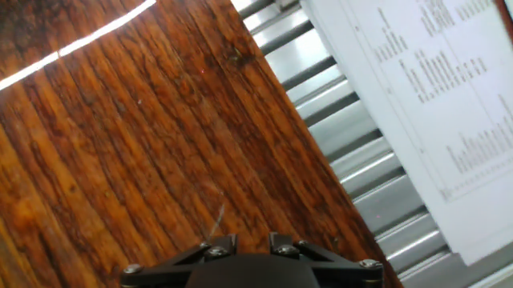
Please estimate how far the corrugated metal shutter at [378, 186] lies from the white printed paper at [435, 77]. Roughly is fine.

4 inches

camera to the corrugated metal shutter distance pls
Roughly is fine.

13 inches

